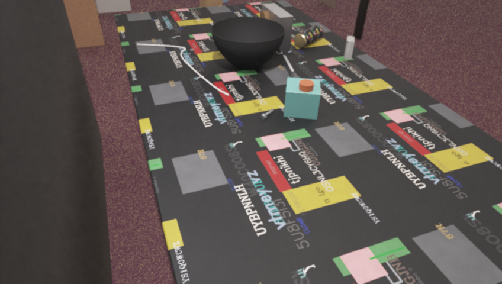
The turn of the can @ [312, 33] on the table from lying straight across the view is 52 deg.
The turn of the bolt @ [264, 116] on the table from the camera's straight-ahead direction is 35 deg.
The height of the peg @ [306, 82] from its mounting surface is 17 mm.
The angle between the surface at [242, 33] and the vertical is 27 deg.
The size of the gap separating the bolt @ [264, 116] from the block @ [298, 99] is 28 mm.
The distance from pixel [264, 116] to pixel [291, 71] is 255 mm.
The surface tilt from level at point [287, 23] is 90 deg.
